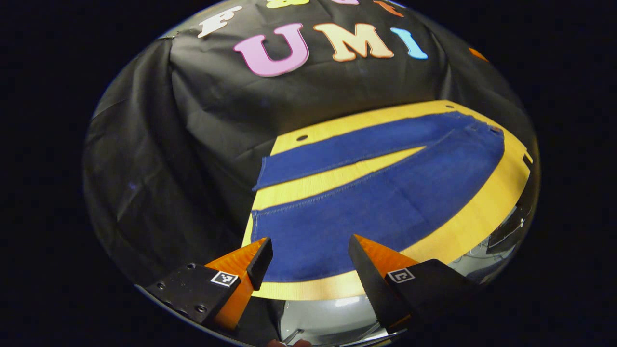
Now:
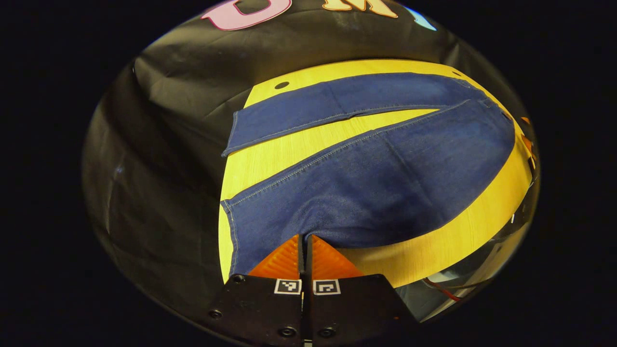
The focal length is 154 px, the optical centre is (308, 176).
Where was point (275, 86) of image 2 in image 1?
[297, 139]
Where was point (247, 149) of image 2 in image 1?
[274, 186]
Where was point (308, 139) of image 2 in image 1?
[324, 179]
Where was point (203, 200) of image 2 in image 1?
[223, 231]
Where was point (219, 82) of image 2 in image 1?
[249, 129]
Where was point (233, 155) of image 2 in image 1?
[262, 191]
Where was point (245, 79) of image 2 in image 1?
[271, 129]
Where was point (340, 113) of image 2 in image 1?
[348, 159]
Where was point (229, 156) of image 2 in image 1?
[259, 191]
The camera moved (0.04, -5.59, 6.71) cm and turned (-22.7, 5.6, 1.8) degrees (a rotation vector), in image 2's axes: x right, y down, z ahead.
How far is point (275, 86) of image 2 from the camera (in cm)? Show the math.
In image 1: (297, 139)
Lens distortion: too large to triangulate
Estimated depth ≈ 42.4 cm
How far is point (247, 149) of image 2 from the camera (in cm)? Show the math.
In image 1: (274, 186)
Lens distortion: too large to triangulate
Estimated depth ≈ 29.4 cm
